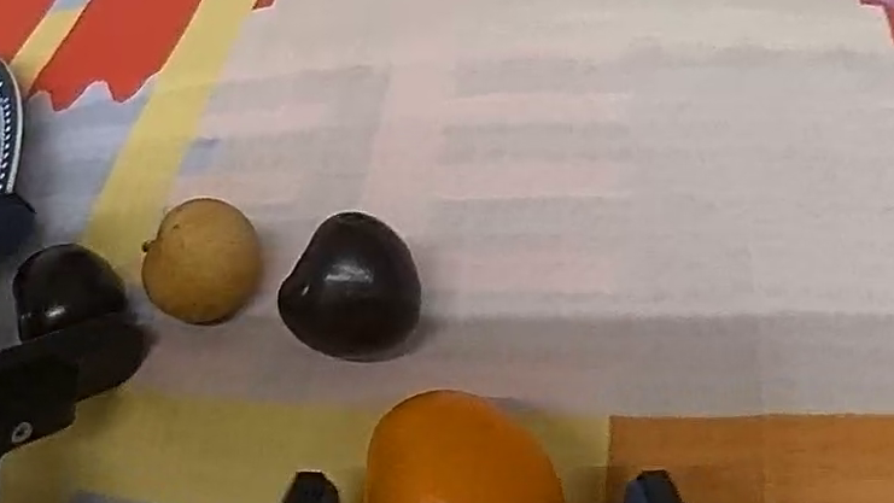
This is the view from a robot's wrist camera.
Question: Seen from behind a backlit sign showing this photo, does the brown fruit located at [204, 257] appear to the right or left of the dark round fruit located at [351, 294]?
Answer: right

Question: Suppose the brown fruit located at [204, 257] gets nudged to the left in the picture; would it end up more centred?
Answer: no

